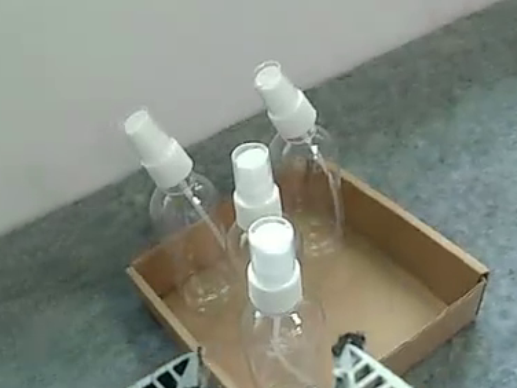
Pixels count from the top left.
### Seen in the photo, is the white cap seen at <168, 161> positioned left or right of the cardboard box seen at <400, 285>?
left

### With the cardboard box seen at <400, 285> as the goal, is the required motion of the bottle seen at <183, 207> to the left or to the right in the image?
right

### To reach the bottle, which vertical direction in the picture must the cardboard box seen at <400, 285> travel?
up

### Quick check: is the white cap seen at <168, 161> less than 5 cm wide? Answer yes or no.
yes

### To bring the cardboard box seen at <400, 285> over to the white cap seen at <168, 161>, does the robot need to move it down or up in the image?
up

